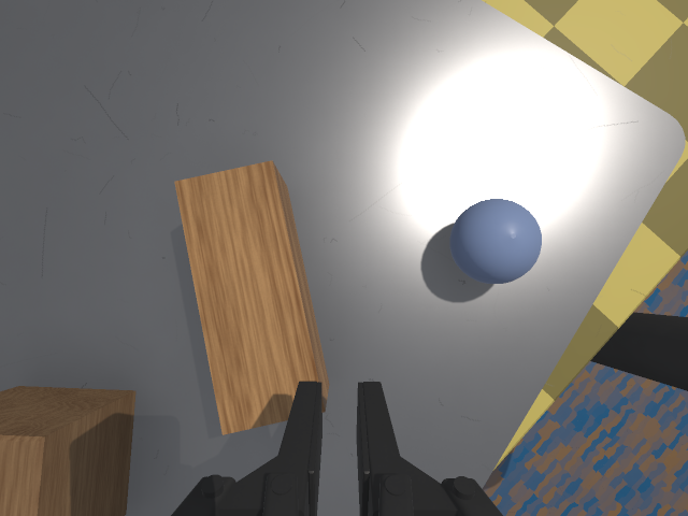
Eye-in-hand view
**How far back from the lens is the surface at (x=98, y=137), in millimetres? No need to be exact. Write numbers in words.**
one hundred ninety-six millimetres

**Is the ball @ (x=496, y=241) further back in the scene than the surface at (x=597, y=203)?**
no

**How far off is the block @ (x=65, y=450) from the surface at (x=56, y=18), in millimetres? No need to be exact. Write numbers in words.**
two hundred twenty millimetres

